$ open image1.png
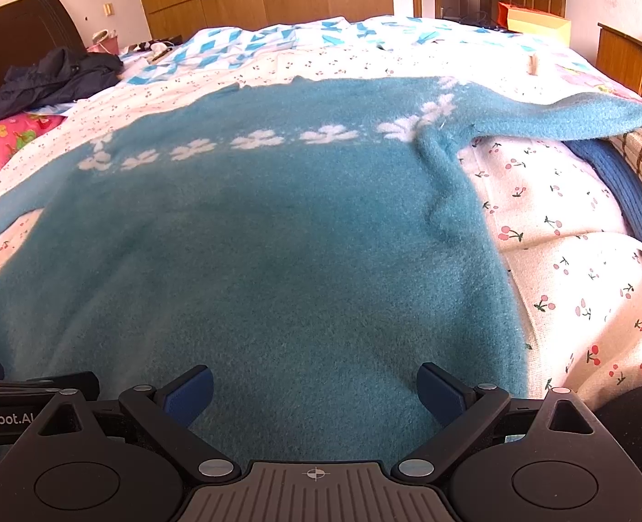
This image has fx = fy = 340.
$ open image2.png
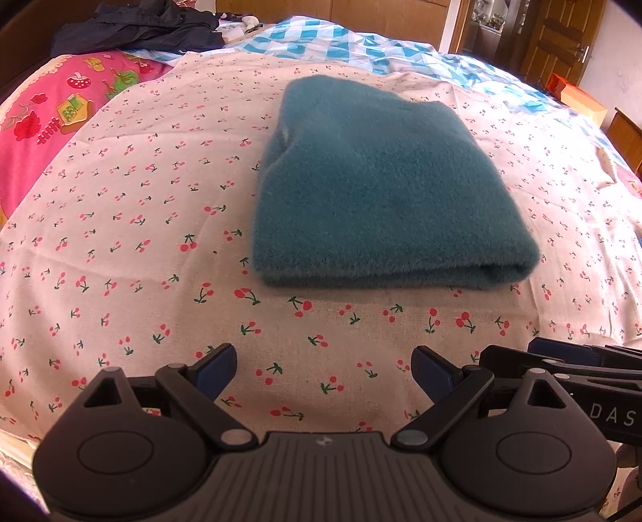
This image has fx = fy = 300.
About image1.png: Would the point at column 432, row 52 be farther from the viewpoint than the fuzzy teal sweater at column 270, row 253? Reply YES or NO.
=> YES
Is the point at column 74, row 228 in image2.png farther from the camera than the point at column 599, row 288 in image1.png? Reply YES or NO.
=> YES
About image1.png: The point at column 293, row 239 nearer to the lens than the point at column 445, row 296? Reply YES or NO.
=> NO
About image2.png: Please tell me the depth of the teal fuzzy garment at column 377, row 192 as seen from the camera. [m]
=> 0.190
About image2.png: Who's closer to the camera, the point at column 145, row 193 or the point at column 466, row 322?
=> point at column 466, row 322
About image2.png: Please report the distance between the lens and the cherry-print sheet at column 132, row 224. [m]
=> 0.224
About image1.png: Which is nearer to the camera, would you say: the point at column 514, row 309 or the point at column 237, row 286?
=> point at column 514, row 309
